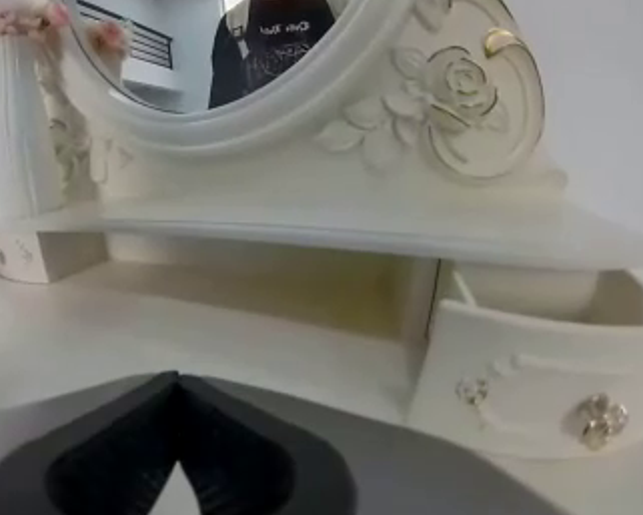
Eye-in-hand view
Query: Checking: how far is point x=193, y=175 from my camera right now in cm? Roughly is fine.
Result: 31 cm
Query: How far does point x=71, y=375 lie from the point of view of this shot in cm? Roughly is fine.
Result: 16 cm
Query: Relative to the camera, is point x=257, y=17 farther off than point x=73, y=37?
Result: Yep
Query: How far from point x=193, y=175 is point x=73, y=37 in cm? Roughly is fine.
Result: 27 cm
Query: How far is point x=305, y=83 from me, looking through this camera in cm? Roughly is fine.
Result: 26 cm
